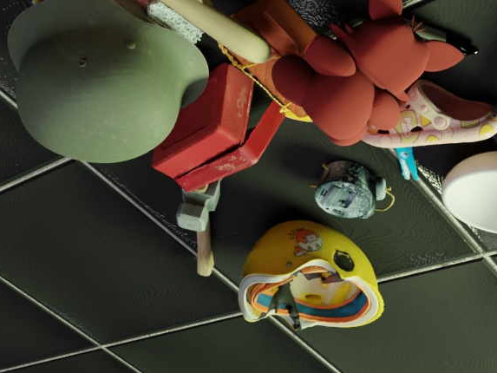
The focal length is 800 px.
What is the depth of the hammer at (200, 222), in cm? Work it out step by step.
Opposite edges: (212, 183), (204, 276)
Physical span parallel to the image plane ≈ 16.0 cm
Apparent span = √((212 − 204)² + (276 − 183)²) = 93 px
Depth = focal length × physical span ÷ apparent span = 800 × 16.0 ÷ 93 = 137.6 cm
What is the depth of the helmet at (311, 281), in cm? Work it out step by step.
Opposite edges: (237, 298), (383, 298)
Physical span parallel to the image plane ≈ 24.4 cm
Apparent span = 383 − 237 = 146 px
Depth = focal length × physical span ÷ apparent span = 800 × 24.4 ÷ 146 = 133.7 cm
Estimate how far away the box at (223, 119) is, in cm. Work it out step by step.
Opposite edges: (253, 85), (176, 183)
Physical span parallel to the image plane ≈ 17.7 cm
Apparent span = √((253 − 176)² + (183 − 85)²) = 125 px
Depth = focal length × physical span ÷ apparent span = 800 × 17.7 ÷ 125 = 113.3 cm
